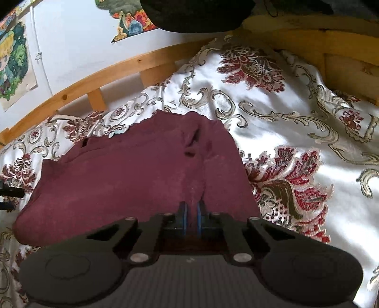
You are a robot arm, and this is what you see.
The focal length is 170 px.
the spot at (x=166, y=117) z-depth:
32.8 cm
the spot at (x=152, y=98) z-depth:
45.1 cm
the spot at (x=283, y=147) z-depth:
18.6 cm
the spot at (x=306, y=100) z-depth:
25.6 cm
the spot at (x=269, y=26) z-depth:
33.5 cm
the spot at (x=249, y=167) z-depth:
20.1 cm
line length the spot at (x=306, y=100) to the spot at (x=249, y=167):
19.5 cm
